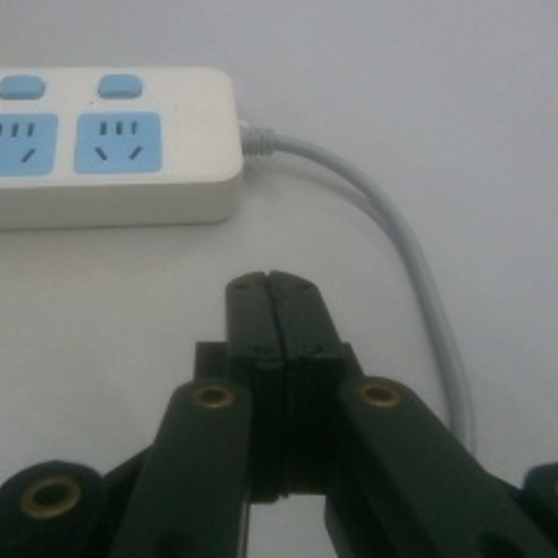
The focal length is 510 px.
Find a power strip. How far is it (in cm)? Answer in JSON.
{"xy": [26, 145], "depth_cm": 20.2}
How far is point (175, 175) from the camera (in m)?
0.201
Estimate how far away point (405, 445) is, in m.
0.063
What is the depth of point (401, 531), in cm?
5.3
